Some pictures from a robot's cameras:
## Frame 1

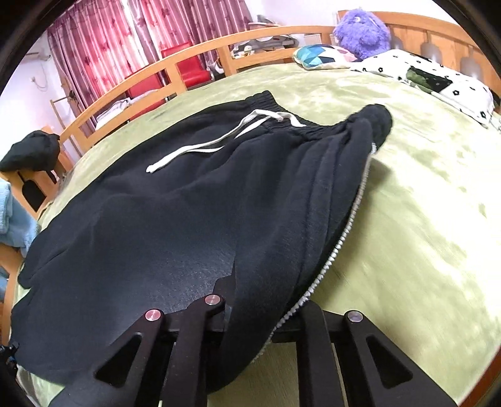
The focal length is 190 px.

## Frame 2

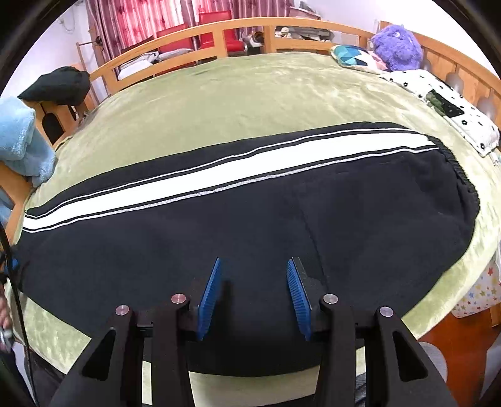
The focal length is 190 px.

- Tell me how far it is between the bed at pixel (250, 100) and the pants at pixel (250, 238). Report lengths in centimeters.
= 38.0
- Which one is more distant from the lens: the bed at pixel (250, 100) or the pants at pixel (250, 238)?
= bed
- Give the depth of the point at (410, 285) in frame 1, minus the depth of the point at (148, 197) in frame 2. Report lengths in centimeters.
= -11.4
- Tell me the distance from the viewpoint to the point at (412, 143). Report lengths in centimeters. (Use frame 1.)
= 19.0
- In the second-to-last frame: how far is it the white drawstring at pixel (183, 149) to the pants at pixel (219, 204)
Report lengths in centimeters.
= 16.4
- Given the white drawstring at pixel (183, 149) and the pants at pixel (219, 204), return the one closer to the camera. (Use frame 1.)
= pants
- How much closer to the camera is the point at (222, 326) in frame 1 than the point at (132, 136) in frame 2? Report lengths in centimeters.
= 31.8
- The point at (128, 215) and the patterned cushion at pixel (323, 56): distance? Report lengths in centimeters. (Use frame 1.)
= 93.0
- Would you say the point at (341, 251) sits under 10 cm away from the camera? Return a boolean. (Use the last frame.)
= False
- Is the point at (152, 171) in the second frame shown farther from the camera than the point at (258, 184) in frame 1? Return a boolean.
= True
